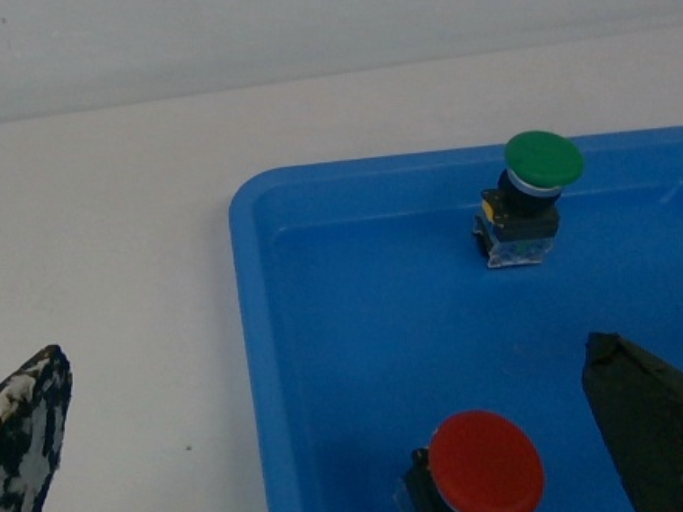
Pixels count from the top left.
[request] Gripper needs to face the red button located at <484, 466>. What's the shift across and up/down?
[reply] Right by 59 mm / down by 103 mm
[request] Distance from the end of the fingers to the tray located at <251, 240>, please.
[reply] 232 mm
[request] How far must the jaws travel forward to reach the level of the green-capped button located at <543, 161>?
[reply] 204 mm
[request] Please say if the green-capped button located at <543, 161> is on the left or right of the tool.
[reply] Right
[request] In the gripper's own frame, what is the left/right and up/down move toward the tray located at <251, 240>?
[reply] Left by 23 mm / down by 104 mm
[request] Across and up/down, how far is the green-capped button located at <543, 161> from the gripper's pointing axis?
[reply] Right by 121 mm / down by 58 mm
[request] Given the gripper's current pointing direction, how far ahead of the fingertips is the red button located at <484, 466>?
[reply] 62 mm
